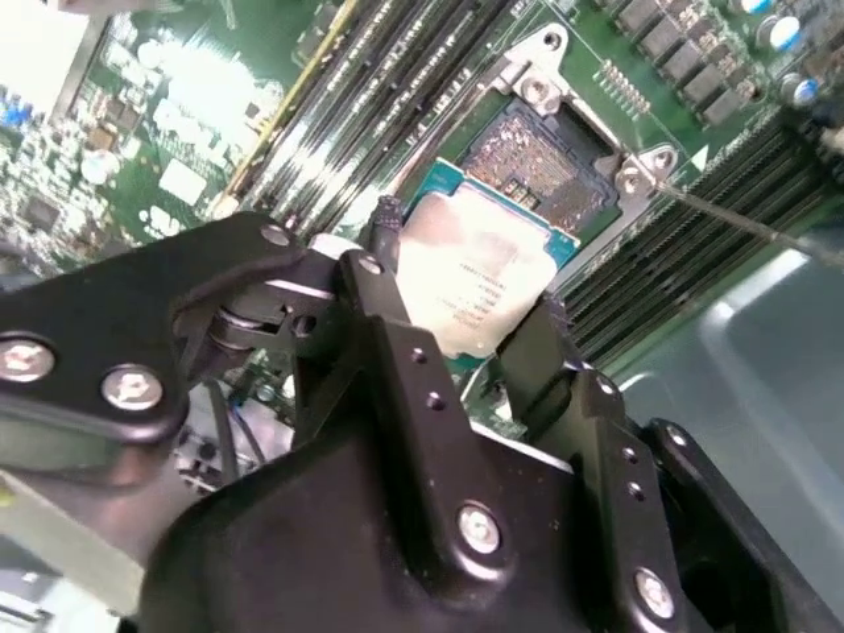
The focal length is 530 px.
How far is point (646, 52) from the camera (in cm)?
15.7
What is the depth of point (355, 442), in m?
0.074
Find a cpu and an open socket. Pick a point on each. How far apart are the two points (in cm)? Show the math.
Cpu: pixel (478, 271), depth ≈ 14.1 cm
Open socket: pixel (547, 157), depth ≈ 17.5 cm
Offset across the image ≈ 4.9 cm
Depth offset = 17.5 - 14.1 = 3.4 cm
Straight-line distance = sqrt(offset across the image^2 + depth offset^2) = sqrt(4.9^2 + 3.4^2) = 6.0 cm
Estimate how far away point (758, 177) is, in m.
0.178
